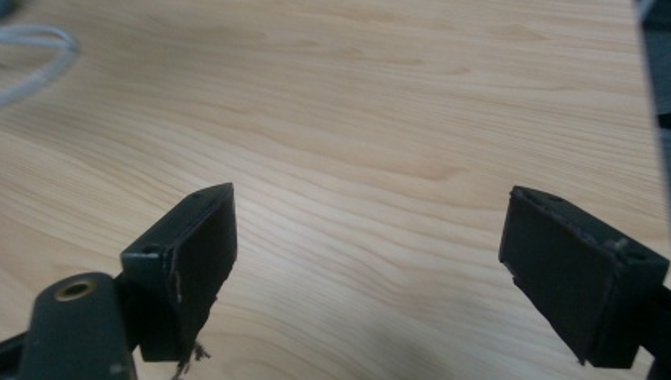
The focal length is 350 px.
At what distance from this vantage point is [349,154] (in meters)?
0.195

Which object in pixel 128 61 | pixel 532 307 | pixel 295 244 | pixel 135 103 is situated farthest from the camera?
pixel 128 61

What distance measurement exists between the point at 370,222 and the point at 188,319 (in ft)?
0.348

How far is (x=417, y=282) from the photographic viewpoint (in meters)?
0.145

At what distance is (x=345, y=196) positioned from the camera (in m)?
0.176

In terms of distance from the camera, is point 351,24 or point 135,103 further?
point 351,24

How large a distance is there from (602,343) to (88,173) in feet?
0.781

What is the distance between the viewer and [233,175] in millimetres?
190

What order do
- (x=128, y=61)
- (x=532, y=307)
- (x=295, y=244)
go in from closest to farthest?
(x=532, y=307), (x=295, y=244), (x=128, y=61)

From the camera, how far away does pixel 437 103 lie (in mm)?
220

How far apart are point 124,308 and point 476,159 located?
174mm

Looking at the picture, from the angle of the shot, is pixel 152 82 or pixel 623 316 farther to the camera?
pixel 152 82

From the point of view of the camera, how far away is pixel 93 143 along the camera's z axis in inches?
8.51

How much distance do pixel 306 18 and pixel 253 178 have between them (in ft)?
0.629

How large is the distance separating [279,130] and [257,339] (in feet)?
0.401

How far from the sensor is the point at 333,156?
195 millimetres

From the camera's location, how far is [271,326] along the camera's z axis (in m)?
0.137

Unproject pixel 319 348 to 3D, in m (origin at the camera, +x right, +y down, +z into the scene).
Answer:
(-0.006, 0.060, 0.130)

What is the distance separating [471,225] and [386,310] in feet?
0.190

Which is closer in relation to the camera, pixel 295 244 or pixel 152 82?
pixel 295 244

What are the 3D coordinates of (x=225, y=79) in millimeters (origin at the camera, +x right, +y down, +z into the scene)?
(-81, -81, 253)

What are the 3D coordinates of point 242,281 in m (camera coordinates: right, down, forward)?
(-0.040, 0.040, 0.150)

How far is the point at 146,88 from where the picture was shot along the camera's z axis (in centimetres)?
25.2
